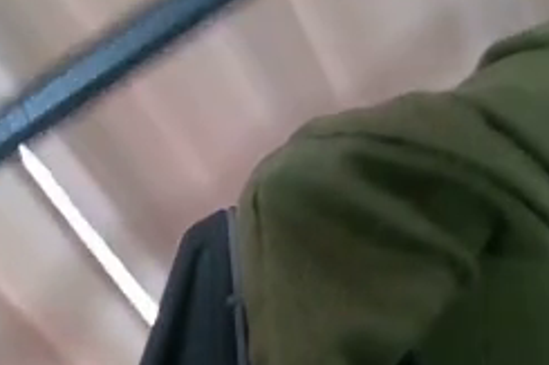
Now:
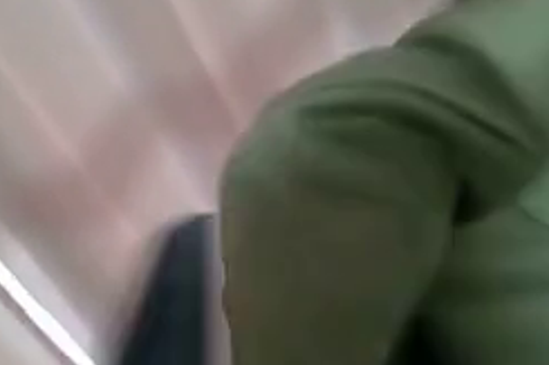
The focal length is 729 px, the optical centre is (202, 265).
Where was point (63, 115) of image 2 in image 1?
[200, 144]
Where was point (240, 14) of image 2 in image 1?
[375, 42]
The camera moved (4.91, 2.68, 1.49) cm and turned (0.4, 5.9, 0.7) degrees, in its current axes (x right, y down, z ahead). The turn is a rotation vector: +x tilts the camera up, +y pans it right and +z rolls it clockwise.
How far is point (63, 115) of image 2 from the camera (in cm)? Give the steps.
In image 1: (200, 144)
Lens distortion: small
Corrected for the turn = (200, 144) rotated by (-0.4, -5.9, -0.7) degrees = (123, 149)
Parallax in x = 123 - 63 = 60 px
Pixels from centre = 123 - 202 = -79 px
Depth = (focal length * move right - pixels from centre * move ahead) / parallax = (729 * 4.91 - (-79) * 1.49) / 60 = (3579.39 - (-117.71)) / 60 = 3697.1 / 60 = 61.6 cm
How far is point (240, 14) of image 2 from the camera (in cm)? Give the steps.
In image 1: (375, 42)
Lens distortion: small
Corrected for the turn = (375, 42) rotated by (-0.4, -5.9, -0.7) degrees = (294, 50)
Parallax in x = 294 - 240 = 54 px
Pixels from centre = 294 - 202 = 92 px
Depth = (focal length * move right - pixels from centre * move ahead) / parallax = (729 * 4.91 - 92 * 1.49) / 54 = (3579.39 - 137.08) / 54 = 3442.31 / 54 = 63.7 cm
